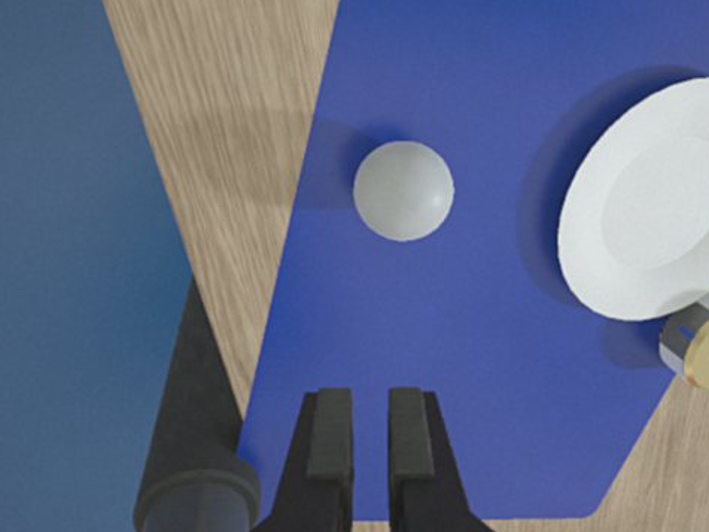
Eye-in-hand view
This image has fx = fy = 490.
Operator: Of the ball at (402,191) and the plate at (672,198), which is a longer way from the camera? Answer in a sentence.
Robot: As for the ball at (402,191) and the plate at (672,198), the farther away is the plate.
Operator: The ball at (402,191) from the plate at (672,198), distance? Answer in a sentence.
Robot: The actual distance between the ball at (402,191) and the plate at (672,198) is close to 22.8cm.
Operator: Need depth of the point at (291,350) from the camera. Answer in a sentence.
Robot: Relative to the camera, the point at (291,350) sits at a depth of 34.8cm.
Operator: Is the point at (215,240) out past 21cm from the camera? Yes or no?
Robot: yes
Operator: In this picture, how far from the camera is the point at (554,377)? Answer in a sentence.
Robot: In camera coordinates, the point at (554,377) has a depth of 41.1cm.
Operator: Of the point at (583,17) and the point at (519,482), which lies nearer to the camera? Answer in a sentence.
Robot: Looking at the point at (583,17) and the point at (519,482), the camera sits closer to the point at (583,17).
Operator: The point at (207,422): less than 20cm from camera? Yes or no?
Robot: no
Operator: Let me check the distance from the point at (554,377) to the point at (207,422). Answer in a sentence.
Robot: In the real scene, the point at (554,377) and the point at (207,422) are separated by 28.5cm, point to point.
